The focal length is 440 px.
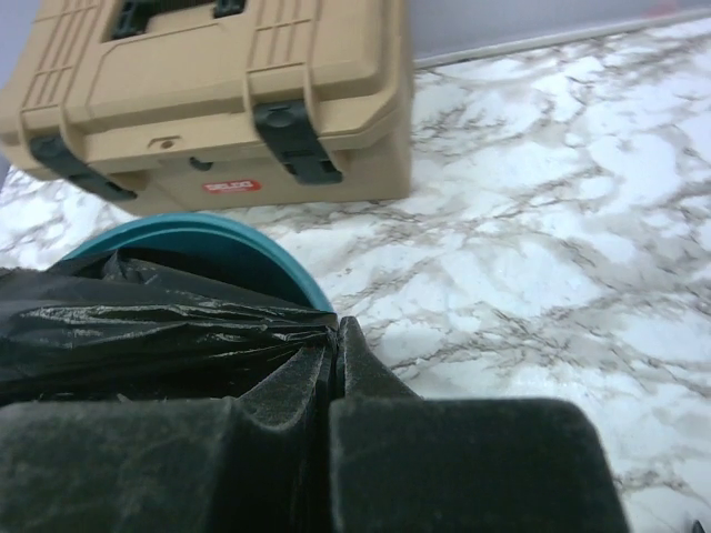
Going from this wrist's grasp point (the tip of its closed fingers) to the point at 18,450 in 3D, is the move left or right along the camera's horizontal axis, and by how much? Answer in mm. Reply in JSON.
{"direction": "left", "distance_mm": 19}

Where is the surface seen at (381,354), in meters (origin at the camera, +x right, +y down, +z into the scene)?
(0.024, 0.092, 0.472)

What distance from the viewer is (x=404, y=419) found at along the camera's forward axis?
0.108ft

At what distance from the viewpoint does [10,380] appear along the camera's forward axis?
0.416 ft

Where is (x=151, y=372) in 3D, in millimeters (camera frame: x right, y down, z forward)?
(-65, 32, 136)

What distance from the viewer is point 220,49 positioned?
1.263ft

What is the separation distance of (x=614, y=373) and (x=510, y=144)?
277 millimetres

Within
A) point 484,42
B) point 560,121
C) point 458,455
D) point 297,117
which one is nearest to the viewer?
point 458,455

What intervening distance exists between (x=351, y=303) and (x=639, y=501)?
1.061 feet

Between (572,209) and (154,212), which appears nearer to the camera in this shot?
(572,209)

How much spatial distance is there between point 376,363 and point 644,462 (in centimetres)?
39.6

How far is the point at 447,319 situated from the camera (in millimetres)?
466

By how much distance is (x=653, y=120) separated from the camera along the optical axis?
0.48m

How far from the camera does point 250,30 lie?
1.256 feet

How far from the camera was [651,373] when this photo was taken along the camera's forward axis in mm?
396

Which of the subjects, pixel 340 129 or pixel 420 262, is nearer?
pixel 340 129

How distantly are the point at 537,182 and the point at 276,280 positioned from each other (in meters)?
0.36

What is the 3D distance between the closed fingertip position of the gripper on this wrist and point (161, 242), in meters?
0.17

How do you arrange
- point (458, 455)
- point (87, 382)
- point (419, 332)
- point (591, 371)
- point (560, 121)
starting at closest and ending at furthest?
point (458, 455), point (87, 382), point (591, 371), point (419, 332), point (560, 121)

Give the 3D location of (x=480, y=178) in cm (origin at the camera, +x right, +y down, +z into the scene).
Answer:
(14.3, -10.8, 51.2)

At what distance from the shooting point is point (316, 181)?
44.2cm

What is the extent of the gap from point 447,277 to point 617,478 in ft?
0.79

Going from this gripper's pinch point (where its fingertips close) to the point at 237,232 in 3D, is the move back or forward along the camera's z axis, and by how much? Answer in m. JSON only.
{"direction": "forward", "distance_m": 0.089}

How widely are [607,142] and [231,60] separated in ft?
1.33

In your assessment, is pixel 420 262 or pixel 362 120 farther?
pixel 420 262

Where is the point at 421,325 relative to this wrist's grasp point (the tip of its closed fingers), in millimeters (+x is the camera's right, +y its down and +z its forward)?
(73, 41, 321)

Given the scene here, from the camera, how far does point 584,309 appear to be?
43.1 cm
